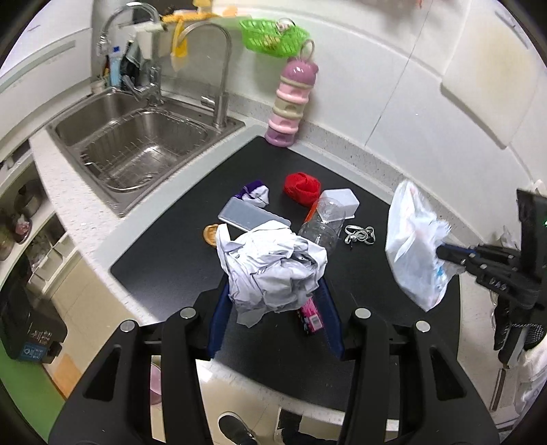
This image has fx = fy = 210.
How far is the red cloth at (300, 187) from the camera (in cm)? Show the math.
Physical size ≈ 6.6 cm
Opposite edges: (285, 180), (319, 196)
Size in pixels = √((319 - 285)² + (196 - 180)²) = 38 px
Depth = focal length × physical size / size in pixels = 210 × 6.6 / 38 = 36.5 cm
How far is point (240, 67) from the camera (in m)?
0.470
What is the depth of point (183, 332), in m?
0.064
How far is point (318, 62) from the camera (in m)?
0.385
